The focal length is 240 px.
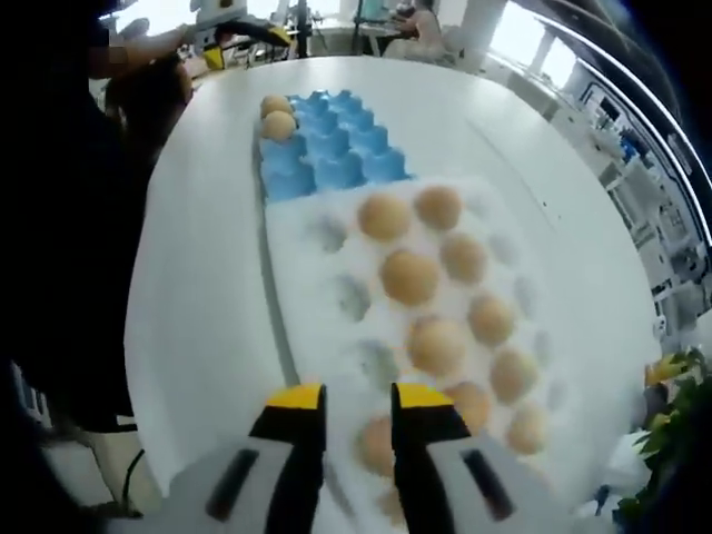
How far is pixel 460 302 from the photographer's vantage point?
0.157 metres

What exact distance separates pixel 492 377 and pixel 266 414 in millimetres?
146

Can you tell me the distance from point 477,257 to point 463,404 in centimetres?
10.4

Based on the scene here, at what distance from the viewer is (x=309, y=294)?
15.3 cm

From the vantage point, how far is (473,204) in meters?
0.206

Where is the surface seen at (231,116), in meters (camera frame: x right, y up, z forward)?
(-0.222, 0.275, 0.294)

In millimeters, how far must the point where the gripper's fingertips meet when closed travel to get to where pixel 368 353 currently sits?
15

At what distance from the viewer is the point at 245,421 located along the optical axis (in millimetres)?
138

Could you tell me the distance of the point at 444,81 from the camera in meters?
0.460

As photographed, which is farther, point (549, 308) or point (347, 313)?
point (549, 308)

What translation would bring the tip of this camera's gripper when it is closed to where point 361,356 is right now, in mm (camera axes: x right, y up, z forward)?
(-10, 4, 11)

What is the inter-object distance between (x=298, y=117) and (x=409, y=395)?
0.292 m

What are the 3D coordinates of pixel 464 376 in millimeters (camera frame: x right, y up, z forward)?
(71, -69, 136)

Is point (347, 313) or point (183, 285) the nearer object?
point (347, 313)

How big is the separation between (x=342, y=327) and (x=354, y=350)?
1.7 centimetres

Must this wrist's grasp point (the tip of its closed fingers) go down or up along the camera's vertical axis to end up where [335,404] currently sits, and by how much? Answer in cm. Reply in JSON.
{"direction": "down", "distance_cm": 2.3}

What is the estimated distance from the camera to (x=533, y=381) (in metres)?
0.124

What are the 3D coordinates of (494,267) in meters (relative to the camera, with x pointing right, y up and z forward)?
(0.115, 0.005, 0.175)

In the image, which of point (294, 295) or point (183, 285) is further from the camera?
point (183, 285)

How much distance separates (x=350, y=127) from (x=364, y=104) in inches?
6.49

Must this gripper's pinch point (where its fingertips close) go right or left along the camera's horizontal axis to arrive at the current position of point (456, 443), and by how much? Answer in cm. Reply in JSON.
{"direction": "right", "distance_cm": 1.9}

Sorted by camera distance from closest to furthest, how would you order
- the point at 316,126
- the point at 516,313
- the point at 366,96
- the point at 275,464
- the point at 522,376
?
the point at 275,464, the point at 522,376, the point at 516,313, the point at 316,126, the point at 366,96

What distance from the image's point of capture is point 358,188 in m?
0.191

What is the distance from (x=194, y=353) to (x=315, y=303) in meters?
0.120

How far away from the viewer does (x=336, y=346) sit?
140 mm

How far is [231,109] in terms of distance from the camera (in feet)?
1.006

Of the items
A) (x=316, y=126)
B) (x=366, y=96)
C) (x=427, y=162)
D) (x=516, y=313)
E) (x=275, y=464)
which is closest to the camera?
(x=275, y=464)
